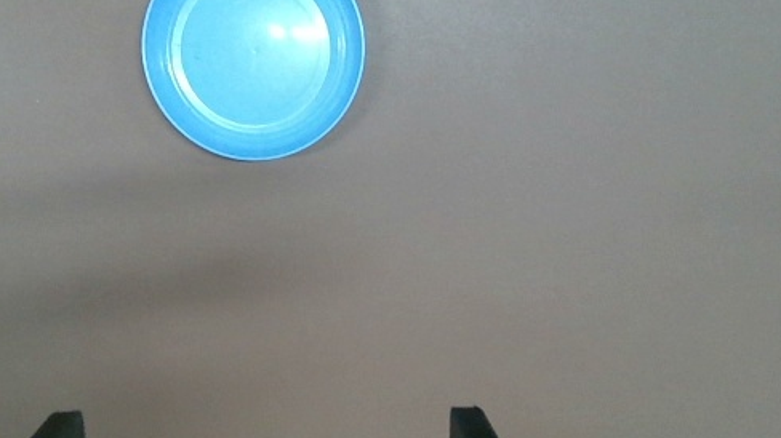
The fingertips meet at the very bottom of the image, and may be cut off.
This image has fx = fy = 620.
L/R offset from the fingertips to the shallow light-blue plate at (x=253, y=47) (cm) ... left 4
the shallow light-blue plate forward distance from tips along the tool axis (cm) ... 41
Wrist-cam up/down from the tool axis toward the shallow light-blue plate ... up
